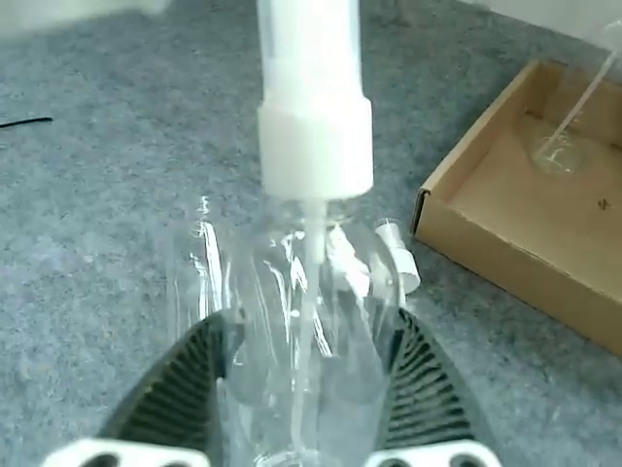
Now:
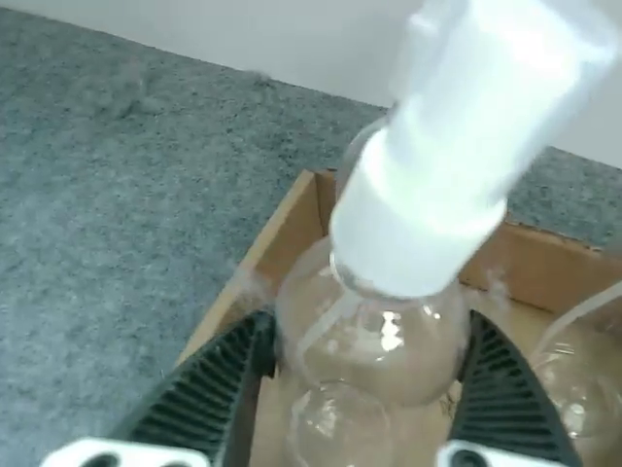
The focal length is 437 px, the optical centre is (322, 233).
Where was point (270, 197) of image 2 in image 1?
[490, 85]
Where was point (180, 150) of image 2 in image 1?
[427, 50]
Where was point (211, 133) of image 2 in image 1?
[447, 42]
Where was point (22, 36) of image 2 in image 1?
out of view
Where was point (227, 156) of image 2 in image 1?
[459, 57]
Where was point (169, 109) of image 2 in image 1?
[417, 24]
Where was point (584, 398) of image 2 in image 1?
out of view
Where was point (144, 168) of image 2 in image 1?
[404, 59]
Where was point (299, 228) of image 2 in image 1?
[523, 93]
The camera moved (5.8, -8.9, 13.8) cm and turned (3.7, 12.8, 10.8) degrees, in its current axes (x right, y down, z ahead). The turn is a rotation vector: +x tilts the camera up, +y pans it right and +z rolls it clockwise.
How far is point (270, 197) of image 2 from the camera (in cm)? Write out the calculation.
Same point in image 1: (490, 85)
Lens distortion: small
With the camera's turn undone = (490, 85) rotated by (-3.7, -12.8, -10.8) degrees = (358, 104)
Shift in y = 104 - 197 = -93 px
Pixels from centre = 104 - 233 = -129 px
Depth = (focal length * move down - pixels from centre * move ahead) / shift = (437 * (-8.9) - (-129) * 13.8) / (-93) = (-3889.3 - (-1780.2)) / (-93) = -2109.1 / (-93) = 22.7 cm
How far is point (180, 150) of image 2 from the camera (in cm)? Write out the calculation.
Same point in image 1: (427, 50)
Lens distortion: small
With the camera's turn undone = (427, 50) rotated by (-3.7, -12.8, -10.8) degrees = (295, 79)
Shift in x = 295 - 180 = 115 px
Pixels from centre = 295 - 322 = -27 px
Depth = (focal length * move right - pixels from centre * move ahead) / shift = (437 * 5.8 - (-27) * 13.8) / 115 = (2534.6 - (-372.6)) / 115 = 2907.2 / 115 = 25.3 cm
